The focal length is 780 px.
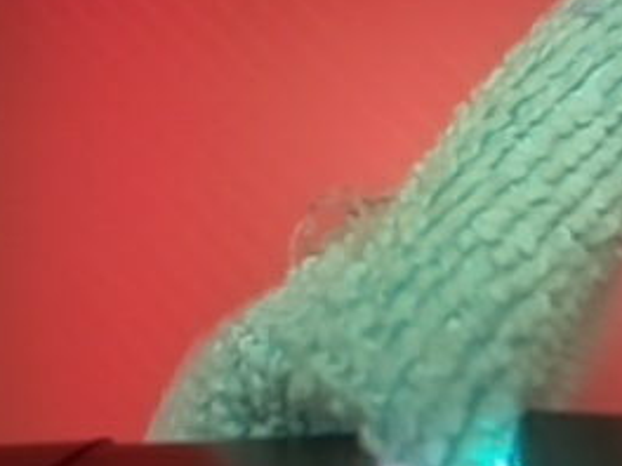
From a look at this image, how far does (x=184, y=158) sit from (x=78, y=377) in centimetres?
7.2

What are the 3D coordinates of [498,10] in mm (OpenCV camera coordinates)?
(53, -64, 216)

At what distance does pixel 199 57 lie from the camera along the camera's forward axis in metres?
0.24

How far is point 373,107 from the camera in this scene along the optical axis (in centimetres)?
22.3

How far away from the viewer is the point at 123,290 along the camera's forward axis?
23.9cm

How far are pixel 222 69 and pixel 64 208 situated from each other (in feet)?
0.21

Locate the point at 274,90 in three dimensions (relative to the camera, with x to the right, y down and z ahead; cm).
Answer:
(-1.1, -4.2, 23.1)

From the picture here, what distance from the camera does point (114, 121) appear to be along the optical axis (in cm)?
24.3

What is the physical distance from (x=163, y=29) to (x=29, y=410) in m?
0.12

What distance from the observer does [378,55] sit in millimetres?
224

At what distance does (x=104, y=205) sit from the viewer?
24.2 cm

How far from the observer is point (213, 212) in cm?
23.3

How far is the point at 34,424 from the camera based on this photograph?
243 mm

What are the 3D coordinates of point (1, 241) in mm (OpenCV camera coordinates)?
(-95, 3, 250)

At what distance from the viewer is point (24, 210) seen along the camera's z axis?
0.25 meters
